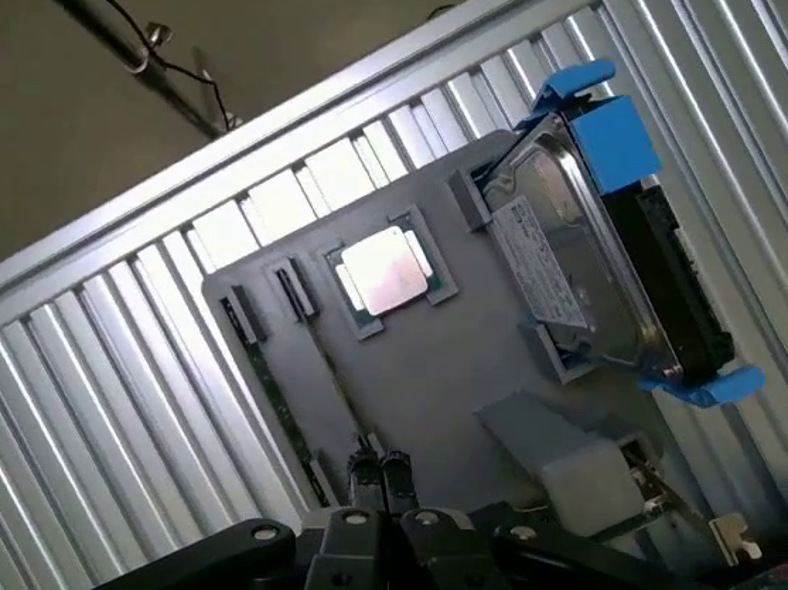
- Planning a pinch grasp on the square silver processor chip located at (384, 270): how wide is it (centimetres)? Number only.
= 4.8
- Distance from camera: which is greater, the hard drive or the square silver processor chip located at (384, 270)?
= square silver processor chip
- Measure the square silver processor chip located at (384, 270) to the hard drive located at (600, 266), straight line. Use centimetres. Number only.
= 14.1
